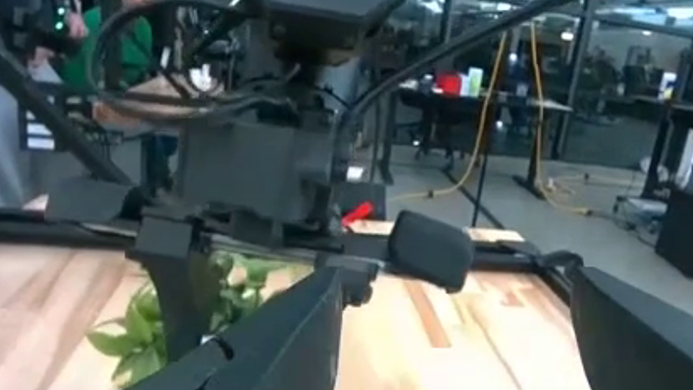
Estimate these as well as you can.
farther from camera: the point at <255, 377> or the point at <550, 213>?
the point at <550, 213>
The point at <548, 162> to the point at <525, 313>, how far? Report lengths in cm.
485.7 cm
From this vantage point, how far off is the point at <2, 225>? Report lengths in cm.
72.5 cm
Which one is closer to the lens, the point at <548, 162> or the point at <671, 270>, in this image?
the point at <671, 270>
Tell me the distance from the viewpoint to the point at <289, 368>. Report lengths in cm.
7.2 cm
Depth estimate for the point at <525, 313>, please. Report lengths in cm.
65.2 cm
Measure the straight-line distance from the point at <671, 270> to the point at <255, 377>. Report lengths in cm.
372.2 cm
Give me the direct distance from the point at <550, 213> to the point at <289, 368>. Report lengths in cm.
427.1 cm
